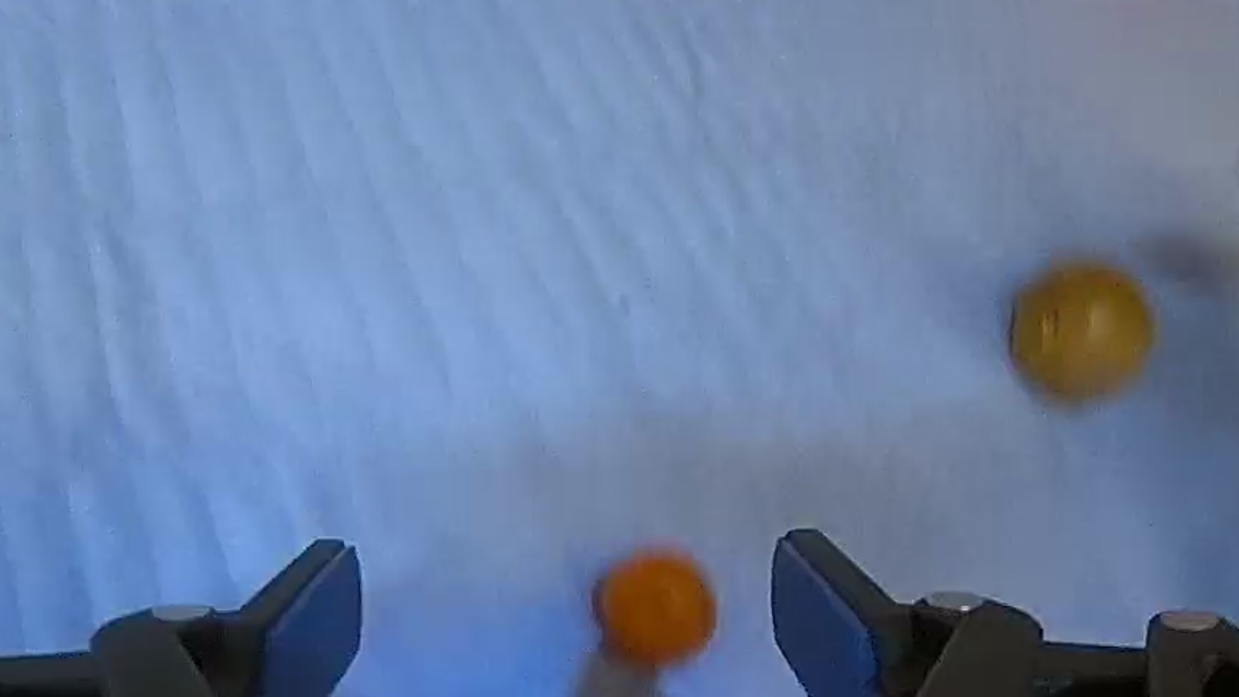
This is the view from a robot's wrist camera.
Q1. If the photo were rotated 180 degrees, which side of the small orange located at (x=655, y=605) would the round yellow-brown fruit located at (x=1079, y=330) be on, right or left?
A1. left

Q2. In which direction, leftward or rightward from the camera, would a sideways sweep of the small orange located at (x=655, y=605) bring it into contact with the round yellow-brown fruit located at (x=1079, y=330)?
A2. rightward

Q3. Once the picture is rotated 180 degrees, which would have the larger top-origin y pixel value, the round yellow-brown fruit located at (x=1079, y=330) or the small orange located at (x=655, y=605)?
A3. the round yellow-brown fruit

